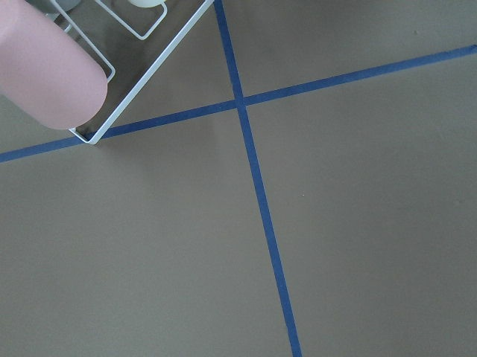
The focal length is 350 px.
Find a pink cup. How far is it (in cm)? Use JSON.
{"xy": [50, 77], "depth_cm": 27.1}
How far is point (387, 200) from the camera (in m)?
0.376
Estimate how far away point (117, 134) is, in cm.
38.6
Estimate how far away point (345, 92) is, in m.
0.380
